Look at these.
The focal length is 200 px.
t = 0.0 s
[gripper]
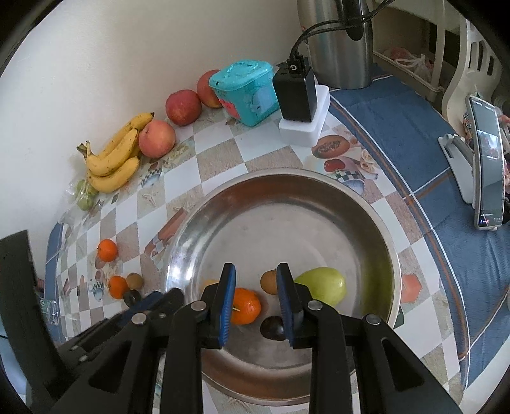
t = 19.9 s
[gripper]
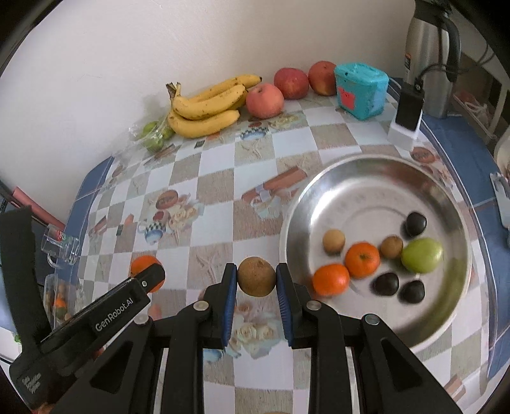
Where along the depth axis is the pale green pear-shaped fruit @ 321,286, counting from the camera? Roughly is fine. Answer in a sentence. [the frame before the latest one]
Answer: In camera coordinates, the pale green pear-shaped fruit @ 321,286 has a depth of 140 millimetres.
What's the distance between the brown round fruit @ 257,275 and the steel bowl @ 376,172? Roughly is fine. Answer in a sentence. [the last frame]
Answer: The estimated distance from the steel bowl @ 376,172 to the brown round fruit @ 257,275 is 209 millimetres.
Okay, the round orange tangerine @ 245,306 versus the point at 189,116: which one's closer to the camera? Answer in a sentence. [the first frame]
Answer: Between the round orange tangerine @ 245,306 and the point at 189,116, the one more in the foreground is the round orange tangerine @ 245,306.
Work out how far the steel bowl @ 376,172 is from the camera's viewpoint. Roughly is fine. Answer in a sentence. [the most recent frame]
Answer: The steel bowl @ 376,172 is at a depth of 214 millimetres.
